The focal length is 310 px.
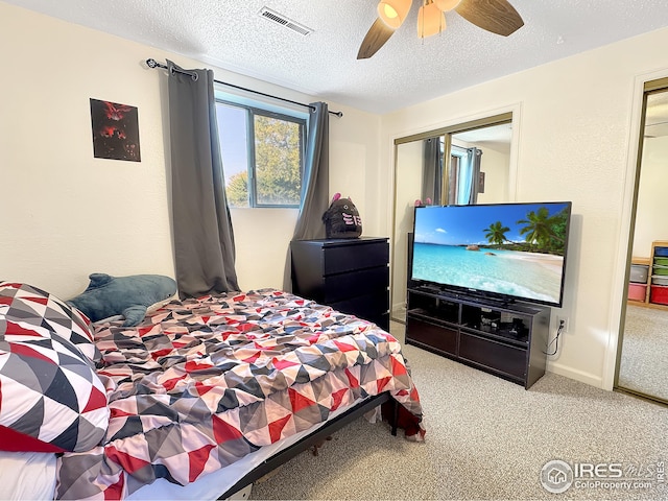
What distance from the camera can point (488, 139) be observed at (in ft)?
9.58

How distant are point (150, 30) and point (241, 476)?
2.53 m

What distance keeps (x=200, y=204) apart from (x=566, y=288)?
2879 mm

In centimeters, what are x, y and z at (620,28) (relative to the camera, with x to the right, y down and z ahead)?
(177, -137, 191)

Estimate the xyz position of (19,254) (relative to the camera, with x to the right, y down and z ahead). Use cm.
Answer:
(-184, 2, 181)

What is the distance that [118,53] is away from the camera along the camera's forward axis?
205 cm

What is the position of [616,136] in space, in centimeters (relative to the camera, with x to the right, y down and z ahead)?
(191, -77, 209)

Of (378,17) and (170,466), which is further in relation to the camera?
(378,17)

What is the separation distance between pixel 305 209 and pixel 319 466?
6.83 ft

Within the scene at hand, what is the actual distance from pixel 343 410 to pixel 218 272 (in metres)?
1.49

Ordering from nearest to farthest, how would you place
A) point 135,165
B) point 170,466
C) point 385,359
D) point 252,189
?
point 170,466
point 385,359
point 135,165
point 252,189

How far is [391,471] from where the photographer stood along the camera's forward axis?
4.94 feet

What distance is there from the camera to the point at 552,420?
6.20 feet

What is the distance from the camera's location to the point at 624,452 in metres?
1.61

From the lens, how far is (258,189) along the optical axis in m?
2.82

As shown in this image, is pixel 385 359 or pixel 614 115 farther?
pixel 614 115

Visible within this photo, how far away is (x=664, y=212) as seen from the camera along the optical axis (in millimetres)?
2865

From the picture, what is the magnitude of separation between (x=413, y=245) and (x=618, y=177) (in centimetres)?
153

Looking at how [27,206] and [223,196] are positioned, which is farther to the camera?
[223,196]

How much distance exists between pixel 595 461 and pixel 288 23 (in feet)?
9.64

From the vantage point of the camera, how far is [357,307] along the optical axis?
112 inches

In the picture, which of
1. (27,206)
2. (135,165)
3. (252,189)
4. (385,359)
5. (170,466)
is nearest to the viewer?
(170,466)

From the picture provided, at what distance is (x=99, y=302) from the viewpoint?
181 centimetres
